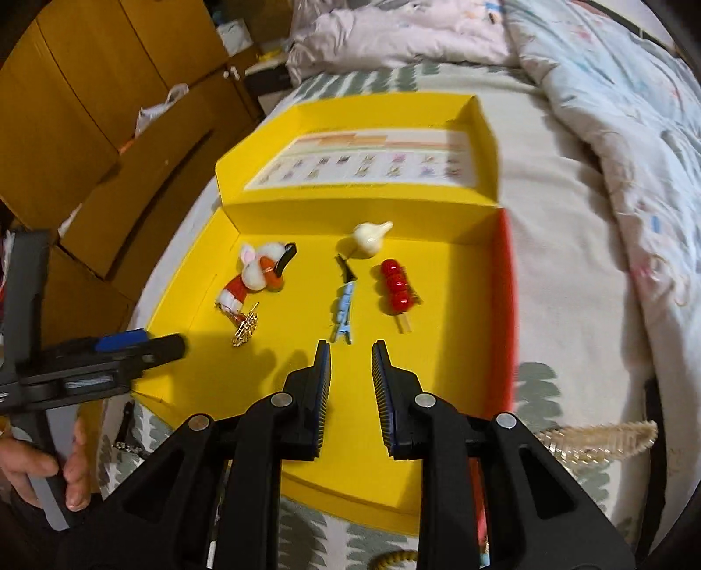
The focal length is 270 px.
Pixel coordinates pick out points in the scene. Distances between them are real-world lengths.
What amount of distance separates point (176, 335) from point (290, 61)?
0.94m

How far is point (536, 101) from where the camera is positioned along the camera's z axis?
1.245 ft

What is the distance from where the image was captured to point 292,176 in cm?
31.5

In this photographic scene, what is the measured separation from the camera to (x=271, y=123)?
1.225 feet

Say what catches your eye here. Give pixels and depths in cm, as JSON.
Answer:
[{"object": "red beaded stick", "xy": [397, 287], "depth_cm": 22.7}, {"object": "plush rabbit clip", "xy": [256, 268], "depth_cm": 26.2}, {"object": "small gold trinket", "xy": [246, 331], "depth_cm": 25.1}, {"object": "black clip", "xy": [346, 268], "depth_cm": 26.4}, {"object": "pale blue clip", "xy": [344, 311], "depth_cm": 23.2}]

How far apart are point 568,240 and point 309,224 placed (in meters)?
0.30

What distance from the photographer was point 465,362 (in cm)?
19.2

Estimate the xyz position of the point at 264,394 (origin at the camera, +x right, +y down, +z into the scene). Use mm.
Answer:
(-72, 99, 218)

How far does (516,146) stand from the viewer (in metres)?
0.31

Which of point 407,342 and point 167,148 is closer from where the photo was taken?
point 407,342

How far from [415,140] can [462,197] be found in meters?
0.15

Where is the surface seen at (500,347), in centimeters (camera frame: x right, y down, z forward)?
(10.9, 4.7, 16.6)

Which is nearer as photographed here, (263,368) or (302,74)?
(263,368)

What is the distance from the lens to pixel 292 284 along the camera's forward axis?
0.28m

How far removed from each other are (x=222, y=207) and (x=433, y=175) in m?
0.26

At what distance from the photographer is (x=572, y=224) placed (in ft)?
0.75

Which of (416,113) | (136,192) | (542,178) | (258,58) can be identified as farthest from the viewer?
(258,58)

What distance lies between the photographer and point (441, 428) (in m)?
0.07
